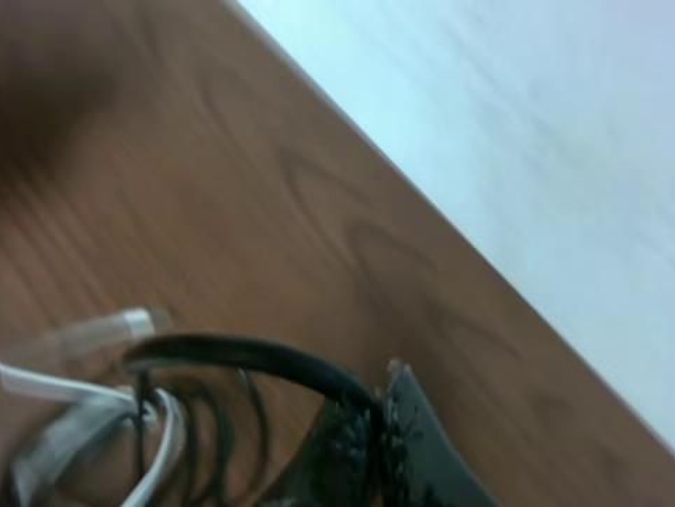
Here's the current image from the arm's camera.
(1) The spot at column 467, row 141 is how far from the camera (mm)? A rough figure will do.
Solution: 418
(2) Is the spot at column 471, row 464 nearer to the camera than the spot at column 18, row 473, or the other way round?
Solution: spot at column 18, row 473
(3) Does the spot at column 207, row 38 fall at a range of less than 200 mm from the camera? (Y/N)
Solution: N.
(4) Along the viewing direction, how far away is the spot at column 401, row 447 (mm)? A rough figure will do.
Solution: 76
(5) depth of the spot at column 182, row 173
I need it in mm. A rough figure will do.
Solution: 386
(6) Find the depth of the spot at column 609, row 180. I need it in mm. A rough figure will do.
Solution: 360
